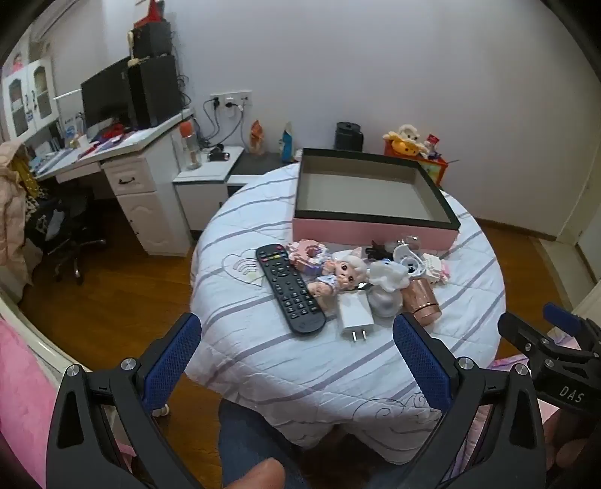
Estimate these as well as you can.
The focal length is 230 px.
what depth is the spot at (480, 256) at Answer: 13.3 inches
Distance of the spot at (208, 196) from the lens? Answer: 43.7 inches
How far does the spot at (209, 229) lie from the point of view of this shot? Answer: 15.1 inches
